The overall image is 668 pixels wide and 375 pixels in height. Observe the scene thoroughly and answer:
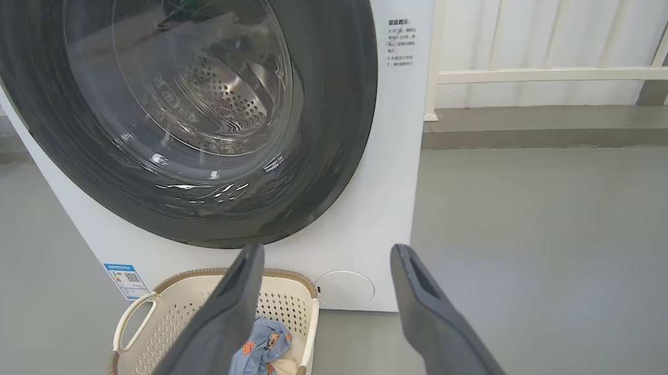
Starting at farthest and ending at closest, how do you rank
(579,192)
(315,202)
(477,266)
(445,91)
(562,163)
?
(445,91)
(562,163)
(579,192)
(477,266)
(315,202)

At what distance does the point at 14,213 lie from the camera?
38.39 inches

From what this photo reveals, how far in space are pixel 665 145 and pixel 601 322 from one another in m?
0.905

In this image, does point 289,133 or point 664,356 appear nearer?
point 289,133

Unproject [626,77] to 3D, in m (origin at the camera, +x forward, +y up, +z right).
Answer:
(1.088, 0.361, 0.958)

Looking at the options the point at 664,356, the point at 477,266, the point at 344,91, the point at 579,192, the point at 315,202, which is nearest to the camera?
the point at 344,91

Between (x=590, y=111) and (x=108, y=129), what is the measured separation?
1472 mm

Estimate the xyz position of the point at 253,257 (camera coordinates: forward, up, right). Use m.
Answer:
(0.091, -0.020, -0.023)

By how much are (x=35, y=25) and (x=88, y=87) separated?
82mm

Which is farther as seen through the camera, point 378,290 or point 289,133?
point 378,290

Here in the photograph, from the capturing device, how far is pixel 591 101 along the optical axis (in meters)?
1.246

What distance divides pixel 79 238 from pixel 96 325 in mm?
359

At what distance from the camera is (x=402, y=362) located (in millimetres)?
511

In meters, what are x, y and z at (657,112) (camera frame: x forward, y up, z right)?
(1.164, 0.265, 1.140)

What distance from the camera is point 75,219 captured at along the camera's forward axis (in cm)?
50.6

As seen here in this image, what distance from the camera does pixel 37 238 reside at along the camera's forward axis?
844 mm

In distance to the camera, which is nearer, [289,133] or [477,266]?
[289,133]

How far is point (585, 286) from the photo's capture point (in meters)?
0.620

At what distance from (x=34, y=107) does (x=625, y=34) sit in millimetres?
1535

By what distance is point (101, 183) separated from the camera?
1.409ft

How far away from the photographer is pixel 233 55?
0.408 metres

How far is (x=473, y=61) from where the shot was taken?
1.140 m

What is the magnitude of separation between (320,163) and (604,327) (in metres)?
0.567
